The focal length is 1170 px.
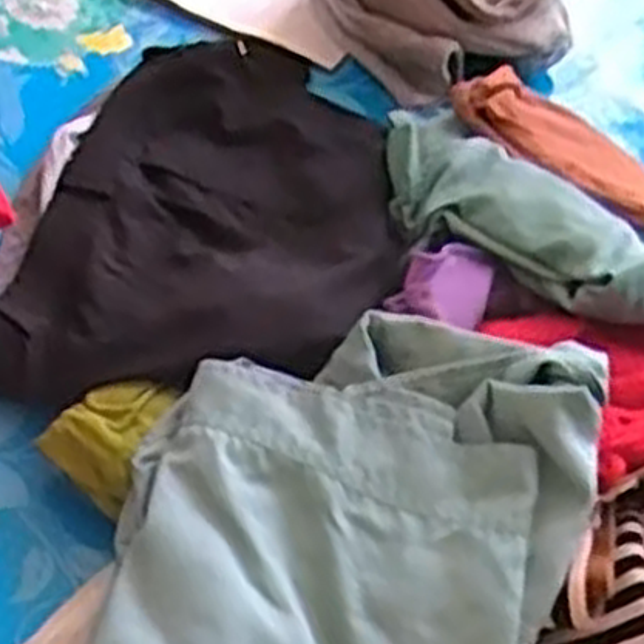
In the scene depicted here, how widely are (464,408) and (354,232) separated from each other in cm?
21.5

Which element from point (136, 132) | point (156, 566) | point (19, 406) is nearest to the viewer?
point (156, 566)

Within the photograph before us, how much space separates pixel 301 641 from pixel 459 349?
211mm

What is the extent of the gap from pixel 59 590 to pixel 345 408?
0.210 m

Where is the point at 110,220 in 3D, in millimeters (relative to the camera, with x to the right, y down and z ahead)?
(-164, -79, 911)

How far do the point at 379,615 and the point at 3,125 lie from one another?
558mm

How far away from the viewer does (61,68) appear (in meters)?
1.038

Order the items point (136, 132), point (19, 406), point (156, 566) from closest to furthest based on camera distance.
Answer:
point (156, 566)
point (19, 406)
point (136, 132)

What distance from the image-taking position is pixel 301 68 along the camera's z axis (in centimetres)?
107.5

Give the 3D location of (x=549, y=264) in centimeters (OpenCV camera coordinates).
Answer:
(14.3, -3.4, 78.0)

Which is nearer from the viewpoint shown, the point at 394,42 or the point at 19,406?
the point at 19,406

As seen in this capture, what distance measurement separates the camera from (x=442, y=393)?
2.374ft

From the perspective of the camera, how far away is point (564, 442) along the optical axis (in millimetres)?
678

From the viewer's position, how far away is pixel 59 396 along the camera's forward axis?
785 mm

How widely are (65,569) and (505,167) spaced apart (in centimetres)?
41.4

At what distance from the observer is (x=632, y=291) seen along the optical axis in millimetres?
744

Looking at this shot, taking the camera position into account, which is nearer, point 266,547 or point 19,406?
point 266,547

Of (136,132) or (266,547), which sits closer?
(266,547)

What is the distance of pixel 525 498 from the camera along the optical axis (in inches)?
26.53

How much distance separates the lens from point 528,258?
30.90 inches

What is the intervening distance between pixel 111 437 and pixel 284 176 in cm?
31.8

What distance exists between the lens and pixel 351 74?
1.064 meters

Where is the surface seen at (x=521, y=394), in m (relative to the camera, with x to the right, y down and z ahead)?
(0.114, 0.043, 0.694)
